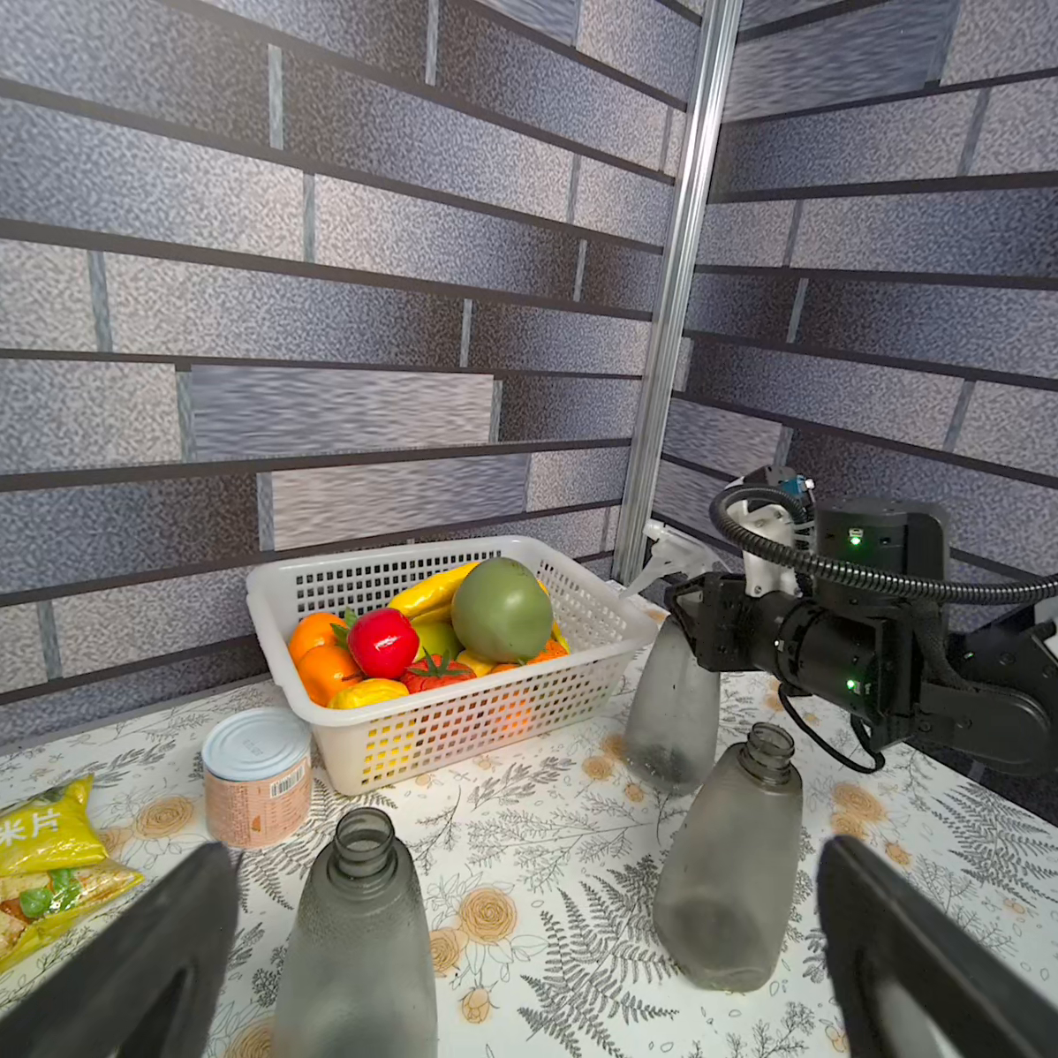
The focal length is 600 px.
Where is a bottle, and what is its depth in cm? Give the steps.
Pixel: (354, 999)
Edge pixels: (290, 933), (427, 933)
Size in pixels = 427 - 290 = 137 px
Actual size ~ 6.0 cm
Depth = focal length * actual size / size in pixels = 600 * 6.0 / 137 = 26.3 cm
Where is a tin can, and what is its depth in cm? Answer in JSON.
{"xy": [254, 752], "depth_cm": 43.3}
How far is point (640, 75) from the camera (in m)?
0.756
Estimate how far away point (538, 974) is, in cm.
37.3
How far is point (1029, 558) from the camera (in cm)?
59.9
